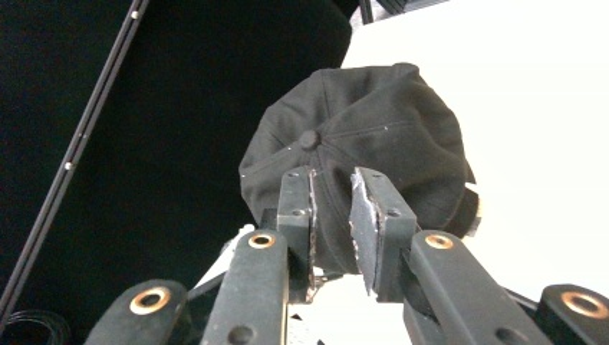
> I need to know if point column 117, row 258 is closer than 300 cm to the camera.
Yep
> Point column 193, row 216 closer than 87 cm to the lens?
Nope
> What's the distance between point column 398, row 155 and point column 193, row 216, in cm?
roughly 111.5 cm
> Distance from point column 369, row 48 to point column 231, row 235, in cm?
approx 96.0 cm
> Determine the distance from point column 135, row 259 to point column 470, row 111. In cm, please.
About 120.3 cm apart.
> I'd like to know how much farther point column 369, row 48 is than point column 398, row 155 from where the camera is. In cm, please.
Close to 40.2 cm.
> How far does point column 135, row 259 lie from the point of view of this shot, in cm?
I'd estimate 116.3 cm.
